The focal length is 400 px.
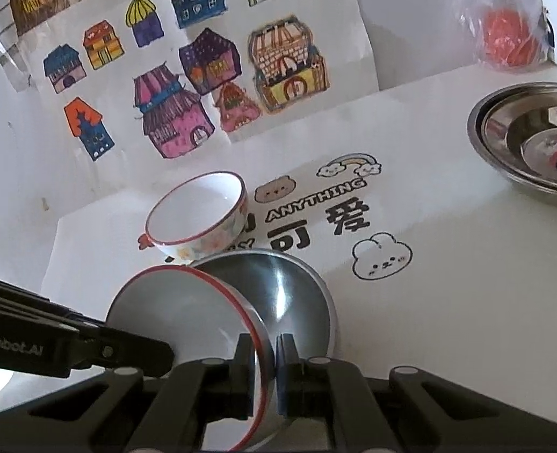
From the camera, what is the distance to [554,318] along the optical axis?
0.571 ft

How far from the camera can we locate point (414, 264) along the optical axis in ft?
0.793

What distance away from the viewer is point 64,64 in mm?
373

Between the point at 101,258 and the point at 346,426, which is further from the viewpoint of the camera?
the point at 101,258

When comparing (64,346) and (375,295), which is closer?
(64,346)

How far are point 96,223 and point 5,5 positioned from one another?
286 mm

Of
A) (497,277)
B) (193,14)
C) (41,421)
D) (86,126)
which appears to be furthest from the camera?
(86,126)

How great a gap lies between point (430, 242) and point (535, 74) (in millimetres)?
300

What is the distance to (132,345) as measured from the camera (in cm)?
15.5

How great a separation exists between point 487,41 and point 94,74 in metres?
0.450

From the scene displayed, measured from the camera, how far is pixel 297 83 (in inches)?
16.89

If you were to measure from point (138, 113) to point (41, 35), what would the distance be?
0.154 meters

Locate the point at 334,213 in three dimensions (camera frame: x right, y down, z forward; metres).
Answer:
(0.044, -0.011, 0.306)

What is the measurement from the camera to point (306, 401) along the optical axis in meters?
0.090

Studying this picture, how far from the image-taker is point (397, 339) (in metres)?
0.206

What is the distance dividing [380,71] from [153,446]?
0.464 metres

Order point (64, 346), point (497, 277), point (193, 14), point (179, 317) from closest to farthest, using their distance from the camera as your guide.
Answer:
1. point (64, 346)
2. point (179, 317)
3. point (497, 277)
4. point (193, 14)

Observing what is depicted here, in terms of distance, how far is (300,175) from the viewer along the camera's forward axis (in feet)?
1.187

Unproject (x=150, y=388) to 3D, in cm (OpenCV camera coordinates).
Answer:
(-3.0, 3.8, 8.4)

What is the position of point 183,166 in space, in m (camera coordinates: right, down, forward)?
(-0.111, -0.071, 0.459)

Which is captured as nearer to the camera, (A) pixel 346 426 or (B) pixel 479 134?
(A) pixel 346 426

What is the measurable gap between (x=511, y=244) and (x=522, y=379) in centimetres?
9.4

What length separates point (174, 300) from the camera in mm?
165
